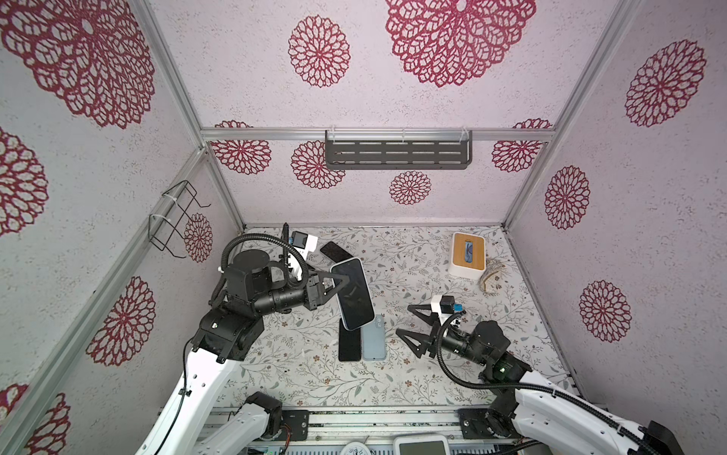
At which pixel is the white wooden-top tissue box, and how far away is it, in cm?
(468, 251), 110.5 cm
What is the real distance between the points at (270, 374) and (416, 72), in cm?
98.6
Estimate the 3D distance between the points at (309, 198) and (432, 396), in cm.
84.4
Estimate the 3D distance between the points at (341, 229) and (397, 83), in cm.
59.7
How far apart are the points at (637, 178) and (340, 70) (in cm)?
82.8
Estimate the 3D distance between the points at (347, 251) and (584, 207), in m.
0.803
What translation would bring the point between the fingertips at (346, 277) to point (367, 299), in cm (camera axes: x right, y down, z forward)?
4.5, 5.0, 2.9
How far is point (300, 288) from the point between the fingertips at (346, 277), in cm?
10.7
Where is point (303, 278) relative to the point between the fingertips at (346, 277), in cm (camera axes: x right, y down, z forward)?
-7.3, -0.5, -8.1
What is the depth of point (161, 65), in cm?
76.3
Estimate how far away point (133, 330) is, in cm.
69.5
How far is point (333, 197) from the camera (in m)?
1.172
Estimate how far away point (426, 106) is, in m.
0.894
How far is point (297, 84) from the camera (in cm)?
83.6
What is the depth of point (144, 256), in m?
0.684
